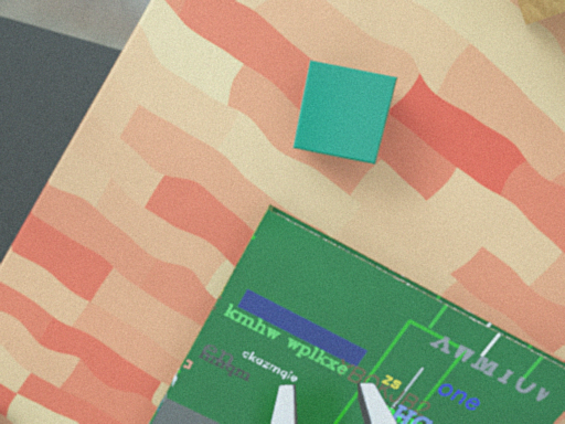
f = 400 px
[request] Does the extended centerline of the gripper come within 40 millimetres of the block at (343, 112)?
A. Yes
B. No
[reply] B.
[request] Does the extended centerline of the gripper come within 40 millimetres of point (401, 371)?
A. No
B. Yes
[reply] A.
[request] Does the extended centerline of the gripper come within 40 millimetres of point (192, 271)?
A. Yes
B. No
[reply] B.
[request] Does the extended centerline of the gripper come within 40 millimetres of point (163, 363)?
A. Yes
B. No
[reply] B.
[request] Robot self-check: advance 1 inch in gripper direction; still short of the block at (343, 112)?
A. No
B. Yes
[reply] B.
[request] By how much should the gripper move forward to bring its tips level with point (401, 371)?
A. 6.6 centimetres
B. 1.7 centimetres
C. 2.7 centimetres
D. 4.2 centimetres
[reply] A.
